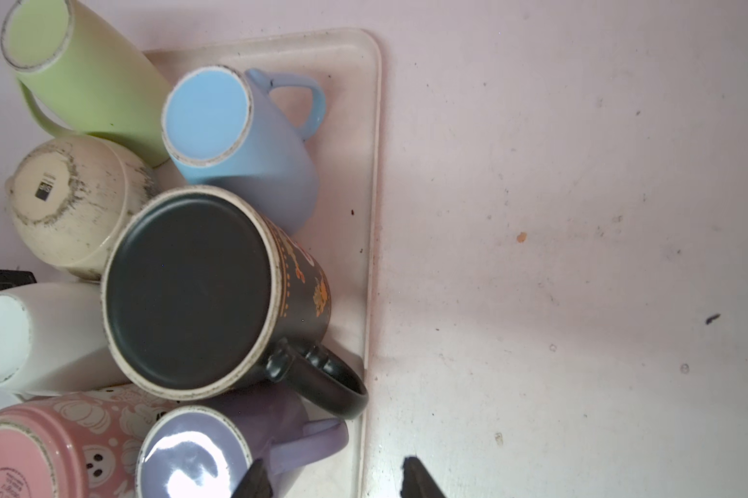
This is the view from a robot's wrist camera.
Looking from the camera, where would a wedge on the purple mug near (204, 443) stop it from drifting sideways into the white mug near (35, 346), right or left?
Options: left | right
left
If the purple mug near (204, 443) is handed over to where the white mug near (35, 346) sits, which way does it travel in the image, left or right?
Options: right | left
left
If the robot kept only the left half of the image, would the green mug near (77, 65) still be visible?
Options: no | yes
yes
